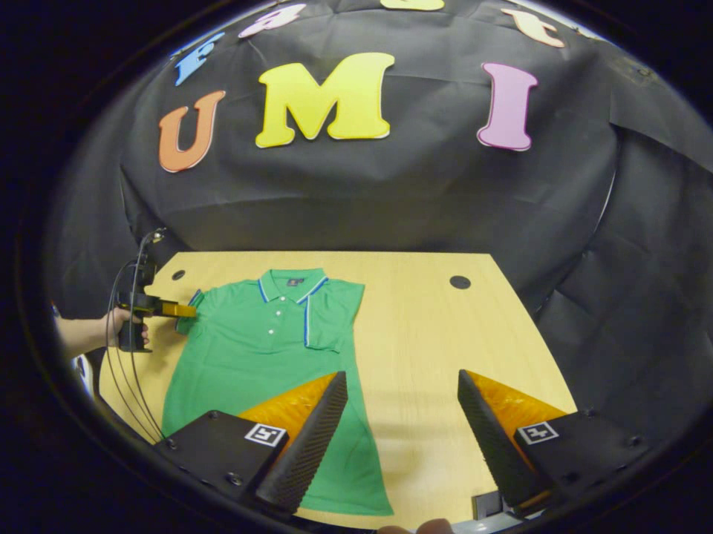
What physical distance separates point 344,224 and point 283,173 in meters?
0.236

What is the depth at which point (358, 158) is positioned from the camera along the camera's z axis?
0.530 metres

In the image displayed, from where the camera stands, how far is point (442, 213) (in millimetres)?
600

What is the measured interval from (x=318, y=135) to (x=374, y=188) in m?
0.219

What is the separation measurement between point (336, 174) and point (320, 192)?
0.069 meters

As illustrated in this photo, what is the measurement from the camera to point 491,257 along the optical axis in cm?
64.4

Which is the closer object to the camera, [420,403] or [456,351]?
[420,403]

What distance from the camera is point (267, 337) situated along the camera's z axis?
0.430m

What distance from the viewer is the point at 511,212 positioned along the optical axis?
0.557m

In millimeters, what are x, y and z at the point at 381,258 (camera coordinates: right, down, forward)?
(69, -27, 668)

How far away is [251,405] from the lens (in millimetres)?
299

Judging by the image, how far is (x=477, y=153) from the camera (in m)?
0.475

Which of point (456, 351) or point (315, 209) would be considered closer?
point (456, 351)

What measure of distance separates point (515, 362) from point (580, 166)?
2.189 ft

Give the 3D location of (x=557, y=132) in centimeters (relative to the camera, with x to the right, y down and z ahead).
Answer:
(52.2, -44.3, 37.1)

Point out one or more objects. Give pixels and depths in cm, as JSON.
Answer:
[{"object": "table", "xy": [428, 334], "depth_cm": 41.8}, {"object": "shirt", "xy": [257, 356], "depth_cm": 39.0}]

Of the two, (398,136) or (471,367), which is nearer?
(471,367)

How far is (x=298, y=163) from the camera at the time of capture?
0.550 m
